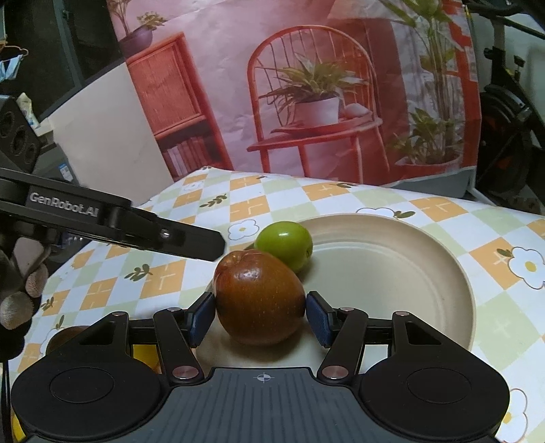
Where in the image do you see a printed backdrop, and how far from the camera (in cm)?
(307, 85), 65.7 cm

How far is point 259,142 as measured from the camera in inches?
30.04

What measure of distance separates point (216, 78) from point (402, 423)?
0.803 m

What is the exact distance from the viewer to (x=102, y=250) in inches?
15.18

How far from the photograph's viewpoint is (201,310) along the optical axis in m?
0.109

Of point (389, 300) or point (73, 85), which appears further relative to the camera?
point (73, 85)

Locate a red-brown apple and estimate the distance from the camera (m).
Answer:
[259, 296], 0.124 m

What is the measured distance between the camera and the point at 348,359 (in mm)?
62

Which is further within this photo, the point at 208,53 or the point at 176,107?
the point at 176,107

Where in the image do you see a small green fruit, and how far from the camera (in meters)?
[284,243], 0.196 meters

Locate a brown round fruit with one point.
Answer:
(65, 336)

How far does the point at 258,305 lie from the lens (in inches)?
4.87

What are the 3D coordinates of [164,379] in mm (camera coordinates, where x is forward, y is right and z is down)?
(55, -25, 36)

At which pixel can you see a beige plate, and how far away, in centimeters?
(392, 273), 18.0 centimeters

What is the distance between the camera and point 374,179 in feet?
2.743

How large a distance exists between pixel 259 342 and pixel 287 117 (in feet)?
2.390

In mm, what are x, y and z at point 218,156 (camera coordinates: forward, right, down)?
(776, -137, -261)

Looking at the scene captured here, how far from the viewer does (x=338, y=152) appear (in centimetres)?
78.2

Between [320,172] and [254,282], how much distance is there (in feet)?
2.502

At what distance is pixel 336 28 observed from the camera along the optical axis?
543mm

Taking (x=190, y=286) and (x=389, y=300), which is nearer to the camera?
(x=389, y=300)

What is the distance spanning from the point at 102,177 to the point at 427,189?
1.502 meters
